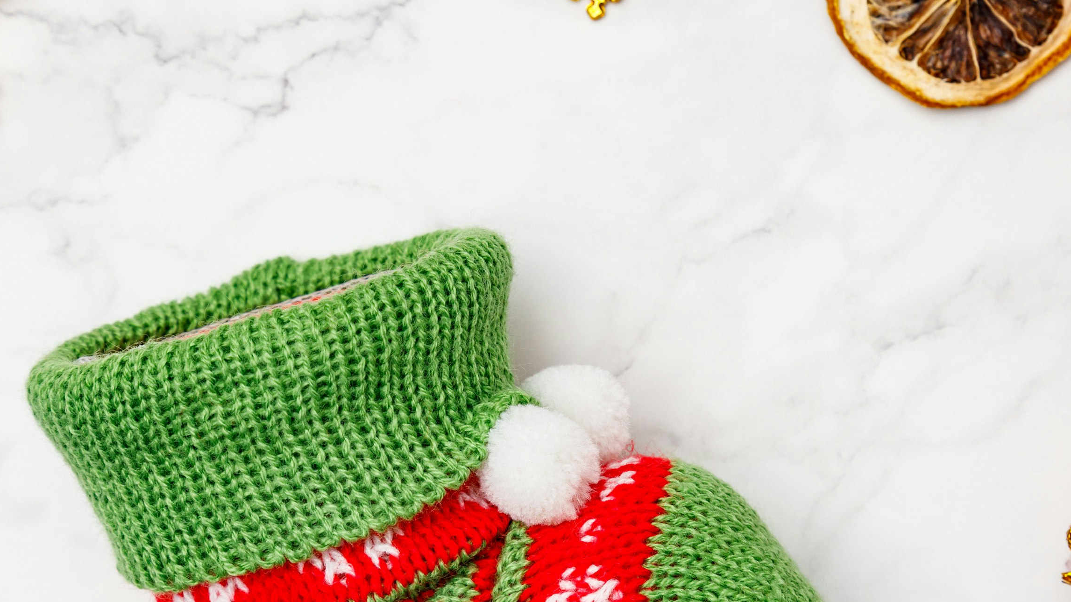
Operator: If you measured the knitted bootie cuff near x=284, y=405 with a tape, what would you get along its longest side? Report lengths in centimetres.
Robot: about 8.1 centimetres
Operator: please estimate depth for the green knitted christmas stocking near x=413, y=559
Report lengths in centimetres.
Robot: about 25.6 centimetres
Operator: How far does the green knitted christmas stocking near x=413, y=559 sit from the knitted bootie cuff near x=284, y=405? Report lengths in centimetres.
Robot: about 3.8 centimetres
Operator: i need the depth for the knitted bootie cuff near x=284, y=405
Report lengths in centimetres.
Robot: about 24.3 centimetres
